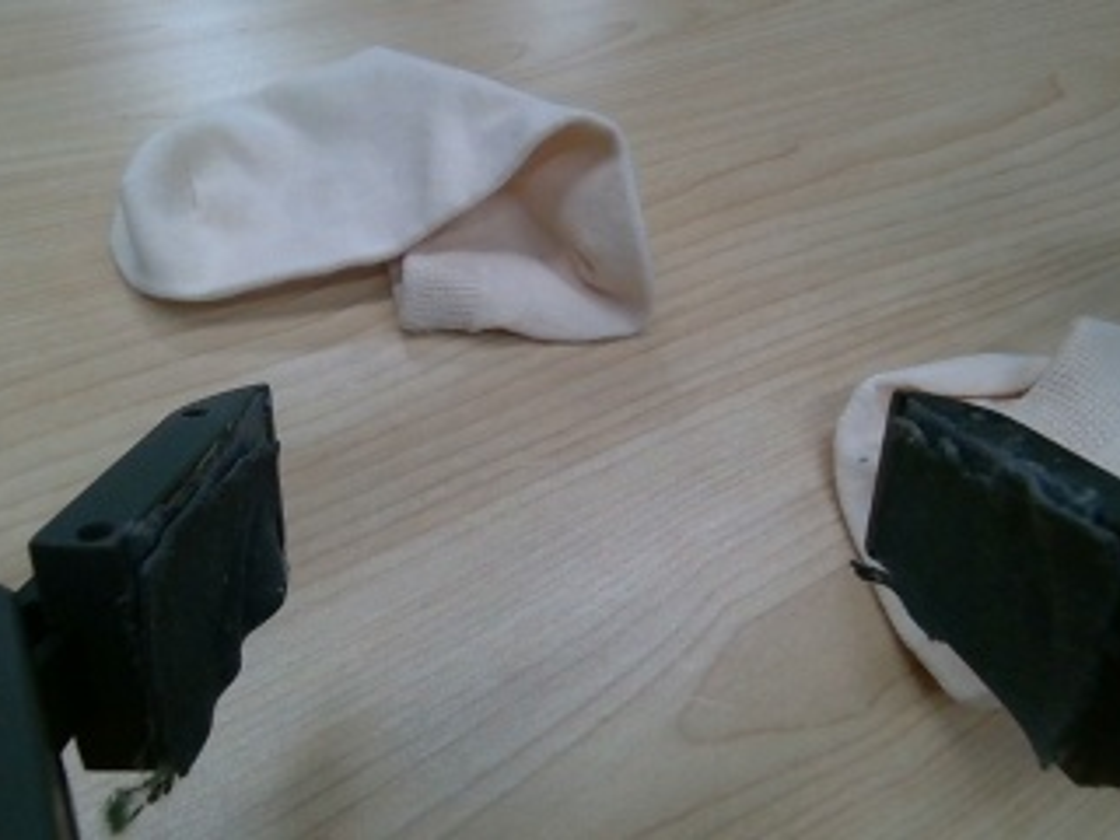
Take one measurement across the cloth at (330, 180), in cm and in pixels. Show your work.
Physical size: about 12.6 cm
Opposite edges: (135, 157), (642, 218)
Size in the image = sqrt((642 - 135)^2 + (218 - 157)^2) = 511 px
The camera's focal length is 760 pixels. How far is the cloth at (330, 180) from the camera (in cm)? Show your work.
Distance = focal length * physical size / size in the image = 760 * 12.6 / 511 = 18.7 cm
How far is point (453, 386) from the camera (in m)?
0.171
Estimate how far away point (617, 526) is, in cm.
15.1
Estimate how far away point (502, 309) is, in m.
0.178
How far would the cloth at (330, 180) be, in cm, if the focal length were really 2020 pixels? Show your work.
Distance = focal length * physical size / size in the image = 2020 * 12.6 / 511 = 49.8 cm
